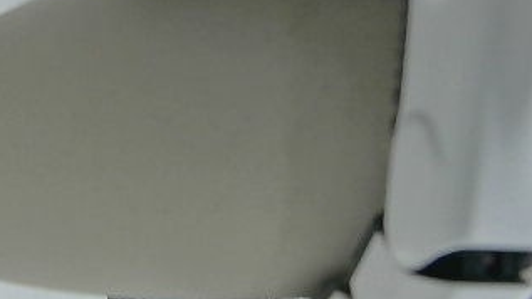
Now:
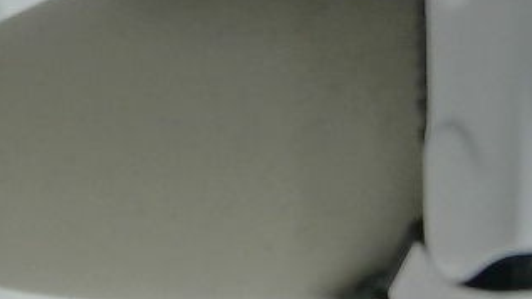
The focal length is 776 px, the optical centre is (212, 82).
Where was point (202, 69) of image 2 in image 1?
moved
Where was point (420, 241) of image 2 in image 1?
on the gripper
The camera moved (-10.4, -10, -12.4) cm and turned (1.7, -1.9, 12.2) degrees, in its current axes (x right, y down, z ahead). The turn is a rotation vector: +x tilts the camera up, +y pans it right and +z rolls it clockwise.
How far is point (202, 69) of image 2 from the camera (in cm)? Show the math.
In image 1: it moved, so can't triangulate
Estimated depth: about 10.8 cm
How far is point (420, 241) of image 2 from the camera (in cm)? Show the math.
In image 1: it moves with the camera, so can't triangulate
Estimated depth: about 9.3 cm
